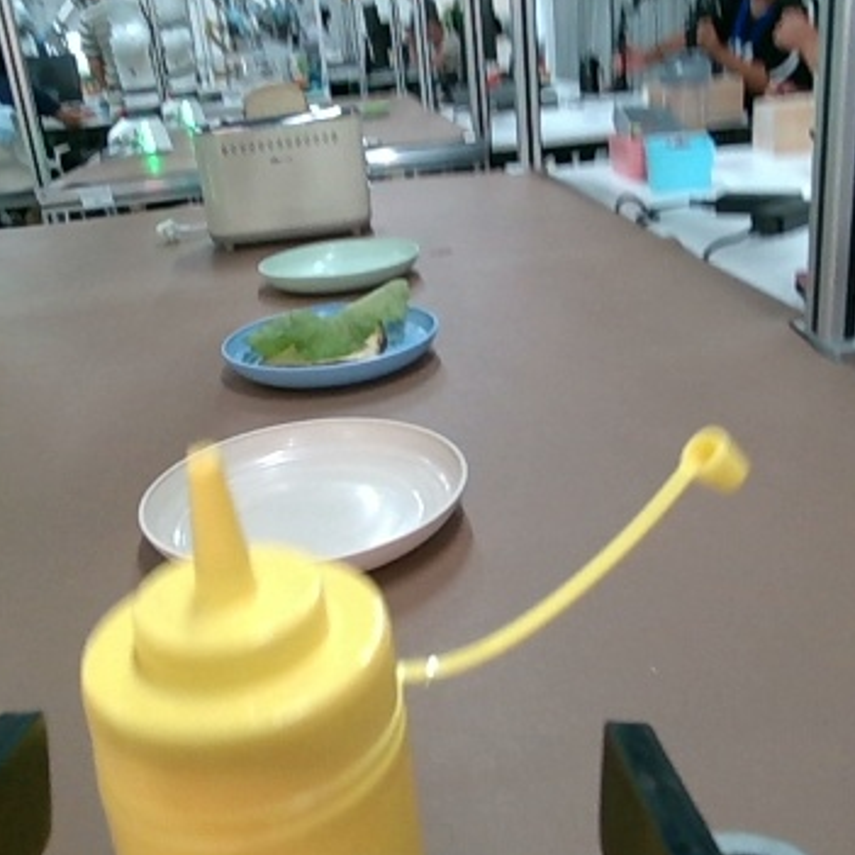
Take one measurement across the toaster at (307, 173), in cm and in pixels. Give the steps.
True span ≈ 23.9 cm
Edges: (204, 186), (366, 167)
Apparent span = sqrt((366 - 204)^2 + (186 - 167)^2) = 163 px
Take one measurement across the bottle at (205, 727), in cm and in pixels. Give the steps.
True span ≈ 5.8 cm
Edges: (94, 742), (403, 701)
Apparent span = sqrt((403 - 94)^2 + (742 - 701)^2) = 312 px
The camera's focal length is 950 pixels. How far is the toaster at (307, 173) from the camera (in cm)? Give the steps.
Distance = focal length * true span / apparent span = 950 * 23.9 / 163 = 139.3 cm
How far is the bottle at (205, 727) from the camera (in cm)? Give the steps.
Distance = focal length * true span / apparent span = 950 * 5.8 / 312 = 17.7 cm
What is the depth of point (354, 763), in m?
0.173
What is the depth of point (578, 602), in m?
0.461
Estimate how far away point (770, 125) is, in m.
1.797
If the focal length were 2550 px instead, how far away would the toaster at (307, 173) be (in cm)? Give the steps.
Distance = focal length * true span / apparent span = 2550 * 23.9 / 163 = 373.9 cm
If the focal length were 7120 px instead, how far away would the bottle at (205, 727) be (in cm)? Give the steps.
Distance = focal length * true span / apparent span = 7120 * 5.8 / 312 = 132.4 cm
